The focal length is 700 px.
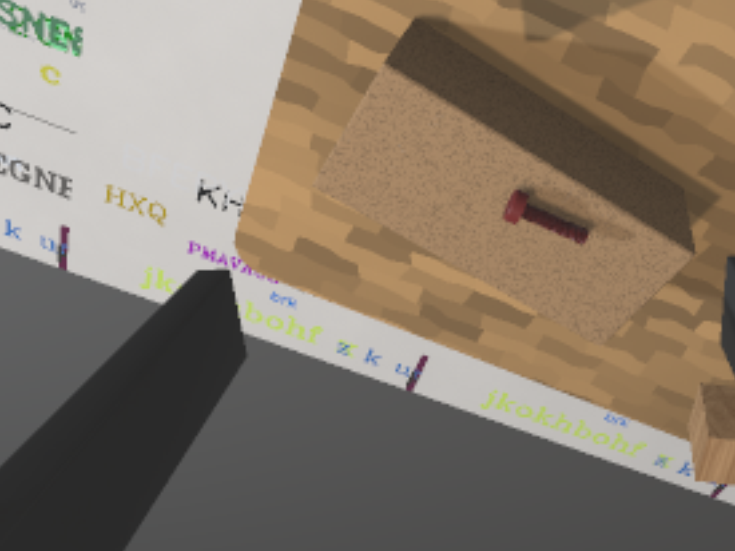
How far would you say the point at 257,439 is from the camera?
61.00 inches

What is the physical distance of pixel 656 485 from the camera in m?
1.346

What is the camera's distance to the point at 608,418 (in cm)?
35.6

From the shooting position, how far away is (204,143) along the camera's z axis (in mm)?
312

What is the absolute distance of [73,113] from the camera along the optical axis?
321 millimetres

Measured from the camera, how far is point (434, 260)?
1.044 ft

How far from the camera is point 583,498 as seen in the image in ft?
4.673

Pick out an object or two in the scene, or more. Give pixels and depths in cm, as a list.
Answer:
- bolt (541, 217): 22.5 cm
- block (725, 439): 29.8 cm
- box (490, 145): 22.2 cm
